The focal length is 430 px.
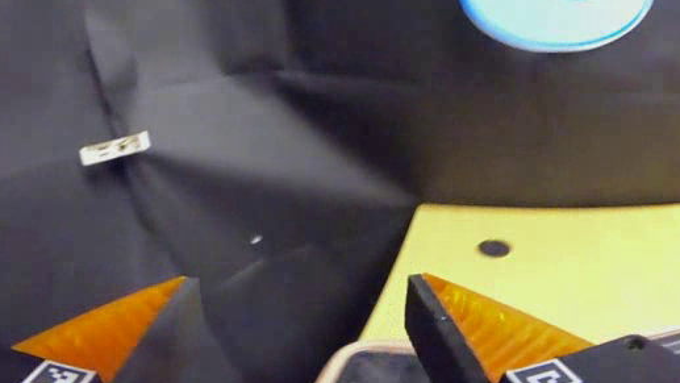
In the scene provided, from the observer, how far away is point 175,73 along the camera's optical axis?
1.774 ft

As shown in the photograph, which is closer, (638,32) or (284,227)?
(638,32)

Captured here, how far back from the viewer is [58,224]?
0.433m

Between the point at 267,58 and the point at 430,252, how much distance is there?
0.421 meters

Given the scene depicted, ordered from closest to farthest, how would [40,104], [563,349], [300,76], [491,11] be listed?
[563,349] < [40,104] < [491,11] < [300,76]

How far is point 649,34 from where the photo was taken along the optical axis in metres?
0.431

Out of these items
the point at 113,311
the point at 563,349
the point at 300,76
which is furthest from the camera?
the point at 300,76

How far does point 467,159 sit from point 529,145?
0.103 m

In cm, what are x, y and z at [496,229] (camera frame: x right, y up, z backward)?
(26.3, -8.5, -69.4)

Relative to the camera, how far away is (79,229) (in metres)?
0.458

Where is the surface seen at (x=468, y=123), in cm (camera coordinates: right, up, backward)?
(19.2, 10.8, -60.8)

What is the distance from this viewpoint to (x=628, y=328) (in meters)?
0.421

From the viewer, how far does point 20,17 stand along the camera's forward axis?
343 millimetres

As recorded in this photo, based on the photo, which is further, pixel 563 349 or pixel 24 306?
pixel 24 306

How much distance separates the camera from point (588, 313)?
47.0 centimetres

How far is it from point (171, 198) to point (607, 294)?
62.6cm

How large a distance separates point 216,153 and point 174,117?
0.283 ft

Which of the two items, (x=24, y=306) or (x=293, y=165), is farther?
(x=293, y=165)

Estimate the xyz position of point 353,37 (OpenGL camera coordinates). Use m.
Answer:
(0.019, 0.235, -0.544)

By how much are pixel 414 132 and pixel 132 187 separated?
0.421 metres

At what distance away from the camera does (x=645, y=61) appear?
459 millimetres

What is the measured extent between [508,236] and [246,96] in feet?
1.615

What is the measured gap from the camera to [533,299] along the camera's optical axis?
1.717 ft
